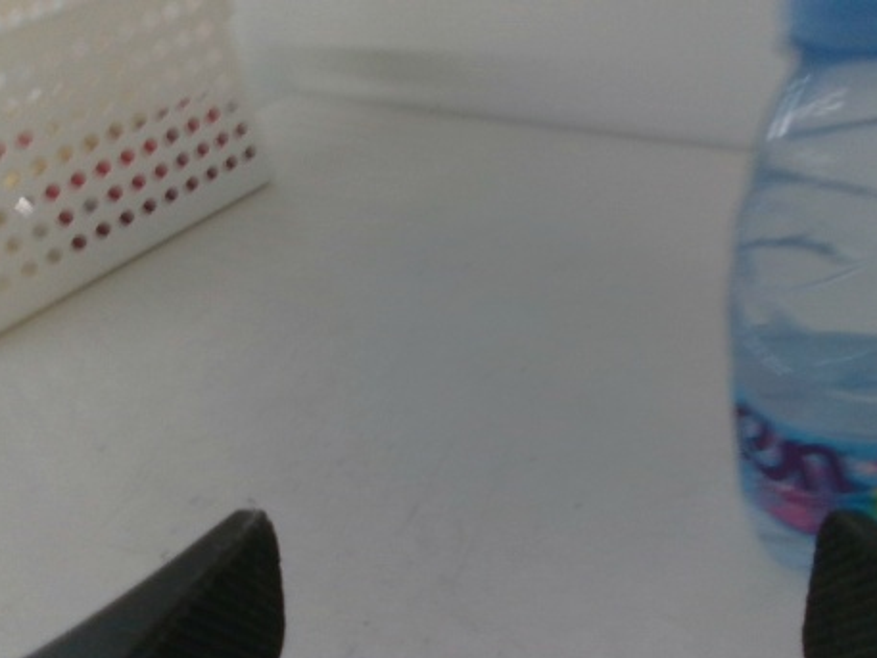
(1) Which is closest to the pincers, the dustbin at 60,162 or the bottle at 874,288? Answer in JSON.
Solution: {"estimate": "bottle"}
